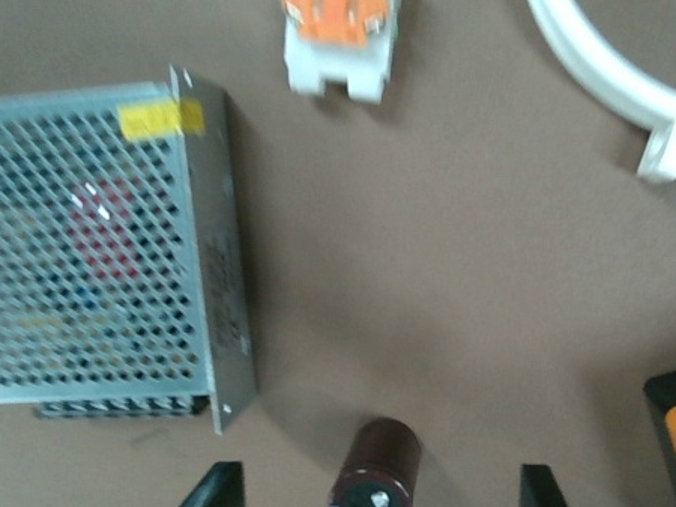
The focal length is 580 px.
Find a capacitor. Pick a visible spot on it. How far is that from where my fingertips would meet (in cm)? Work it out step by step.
Where the fingertips would meet: pixel (381, 505), depth ≈ 16.4 cm
Capacitor: pixel (376, 479), depth ≈ 19.6 cm
Ahead = object depth − fingertip depth = 19.6 − 16.4 = 3.2 cm
Right of the fingertips ≈ -0.4 cm
Down from the fingertips ≈ 0.3 cm
Total distance = √(ahead² + right² + down²) = √(3.2² + (-0.4)² + 0.3²) = 3.2 cm
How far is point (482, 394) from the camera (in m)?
0.236
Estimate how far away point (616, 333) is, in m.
0.227
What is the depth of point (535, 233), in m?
0.223
